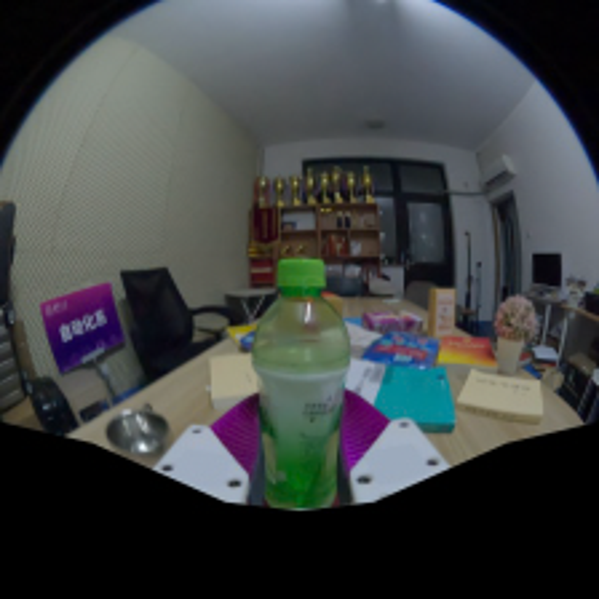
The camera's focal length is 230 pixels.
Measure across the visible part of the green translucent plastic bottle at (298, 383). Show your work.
True span ≈ 4.1 cm
Edge pixels: (260, 383), (343, 383)
Apparent span = 343 - 260 = 83 px
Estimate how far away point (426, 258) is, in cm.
313.4
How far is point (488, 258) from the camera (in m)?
2.854
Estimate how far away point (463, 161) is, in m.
2.666
